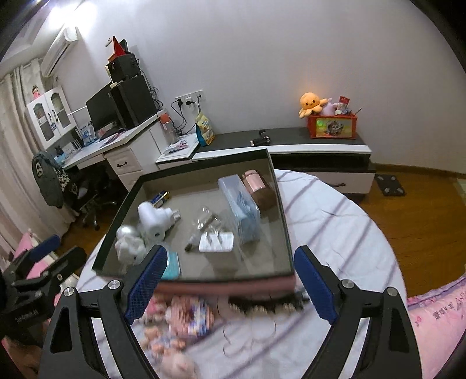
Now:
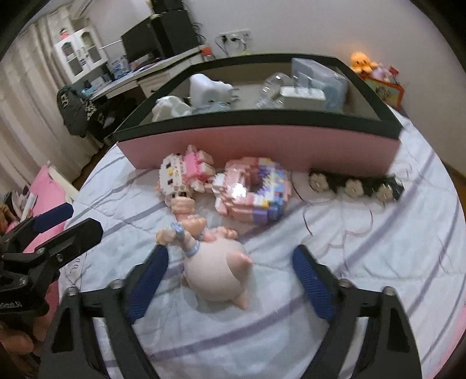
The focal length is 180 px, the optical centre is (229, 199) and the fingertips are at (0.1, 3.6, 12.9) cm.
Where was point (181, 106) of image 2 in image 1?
[135, 242]
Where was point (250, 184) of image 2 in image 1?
[187, 316]
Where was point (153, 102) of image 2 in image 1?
[114, 232]
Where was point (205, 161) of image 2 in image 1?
[158, 300]
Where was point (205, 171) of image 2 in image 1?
[159, 308]
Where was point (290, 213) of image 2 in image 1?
[214, 330]
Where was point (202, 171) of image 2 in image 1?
[157, 309]
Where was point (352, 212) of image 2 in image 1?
[259, 326]
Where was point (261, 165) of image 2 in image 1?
[191, 304]
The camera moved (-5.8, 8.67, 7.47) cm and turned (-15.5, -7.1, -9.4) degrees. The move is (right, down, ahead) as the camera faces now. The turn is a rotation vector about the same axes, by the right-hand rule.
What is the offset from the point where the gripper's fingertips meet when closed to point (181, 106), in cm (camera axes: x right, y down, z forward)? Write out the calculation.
In image 1: (135, 242)
Lens distortion: too large to triangulate
Depth by eye ~ 18.9 cm
Right of the camera ~ -5.7 cm
Down from the camera ~ -11.2 cm
Offset = (right, down, depth) - fingertips = (-5.7, -11.2, 18.9) - (0.1, 3.6, 12.9) = (-5.8, -14.8, 6.0) cm
Between the fingers? no
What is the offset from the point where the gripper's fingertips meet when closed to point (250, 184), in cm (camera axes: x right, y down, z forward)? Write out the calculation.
In image 1: (187, 316)
Lens distortion: too large to triangulate
Depth by eye ~ 12.8 cm
Right of the camera = (x - centre x) * depth / focal length = (250 - 229) * 12.8 / 180 = 1.5 cm
Down from the camera = (y - centre y) * depth / focal length = (184 - 199) * 12.8 / 180 = -1.1 cm
Offset = (right, down, depth) - fingertips = (1.5, -1.1, 12.8) - (0.1, 3.6, 12.9) = (1.4, -4.7, -0.1) cm
Between the fingers? no
